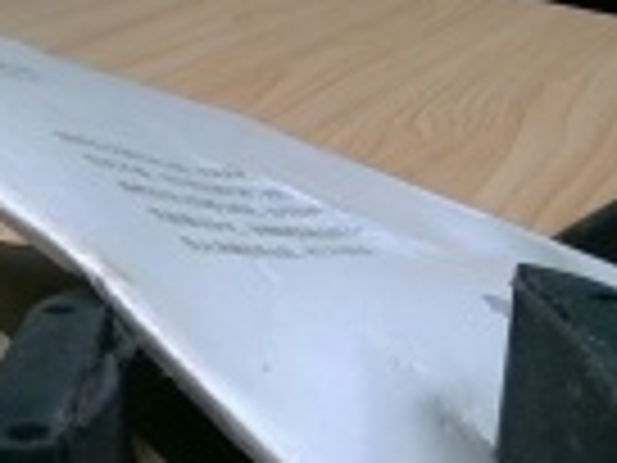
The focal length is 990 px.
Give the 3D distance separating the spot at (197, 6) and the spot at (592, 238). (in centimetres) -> My estimate is 31.9 centimetres.
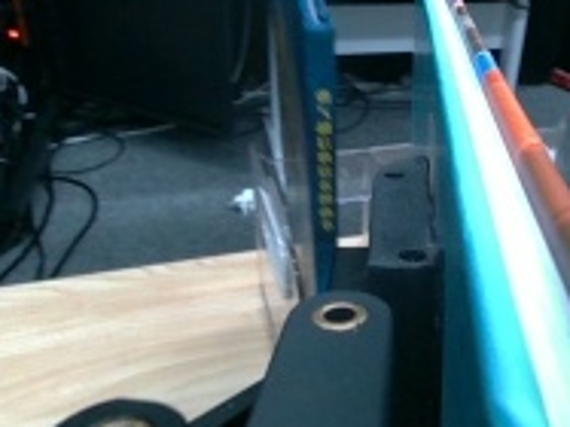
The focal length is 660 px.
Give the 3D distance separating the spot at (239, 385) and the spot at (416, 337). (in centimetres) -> My estimate is 38.3 centimetres.
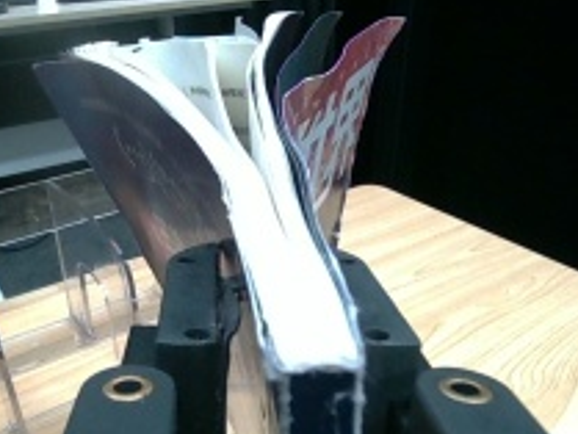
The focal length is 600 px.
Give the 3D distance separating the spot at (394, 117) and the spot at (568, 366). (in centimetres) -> My estimate is 122.2 centimetres.
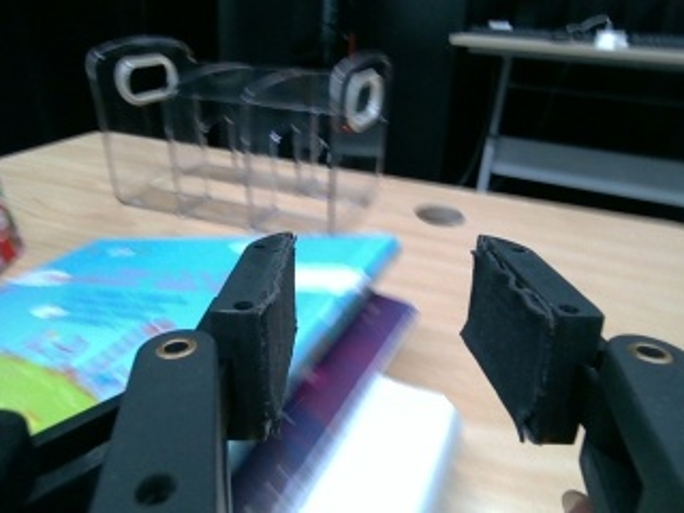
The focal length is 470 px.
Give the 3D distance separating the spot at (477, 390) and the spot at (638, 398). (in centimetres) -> My estimate is 21.7 centimetres.
